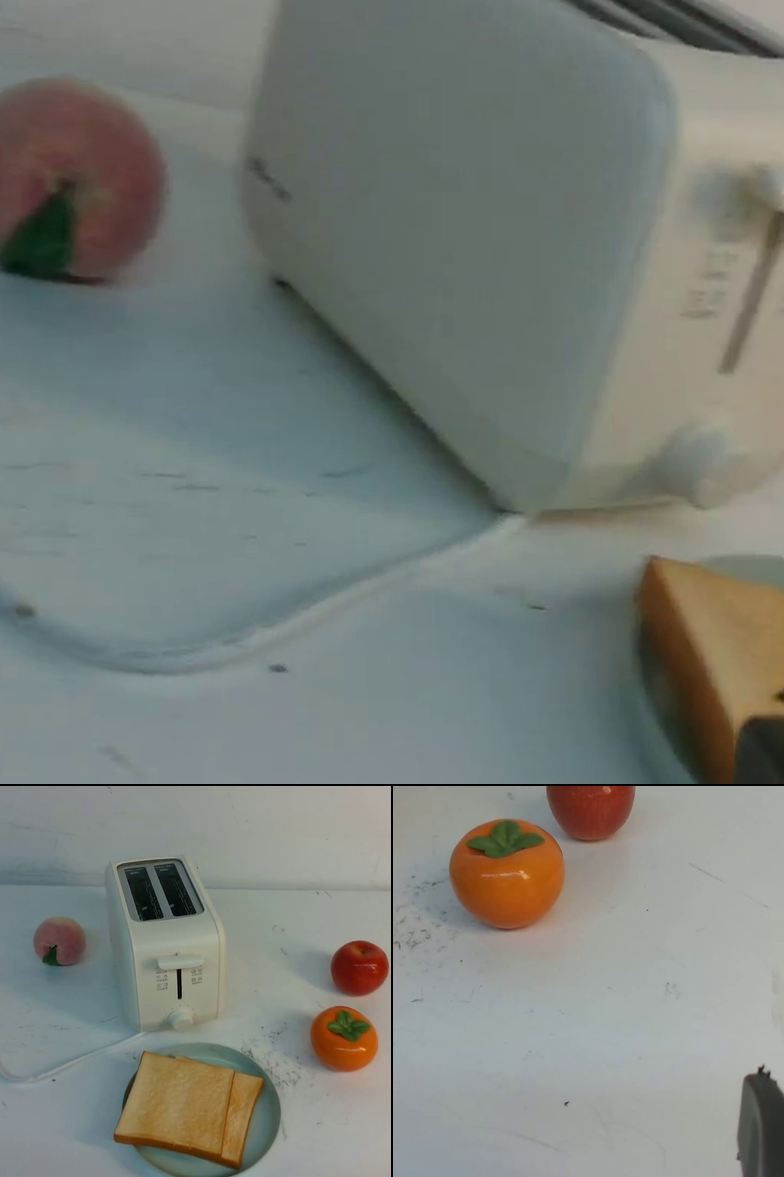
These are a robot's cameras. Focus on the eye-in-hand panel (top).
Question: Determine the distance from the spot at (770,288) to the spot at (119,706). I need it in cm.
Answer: 24.3 cm

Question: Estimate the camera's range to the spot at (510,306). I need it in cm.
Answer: 44.4 cm

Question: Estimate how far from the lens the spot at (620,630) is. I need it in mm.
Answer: 437 mm

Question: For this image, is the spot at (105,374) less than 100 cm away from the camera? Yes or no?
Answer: yes

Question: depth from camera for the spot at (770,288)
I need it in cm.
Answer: 44.5 cm

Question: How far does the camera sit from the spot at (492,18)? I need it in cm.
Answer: 44.5 cm

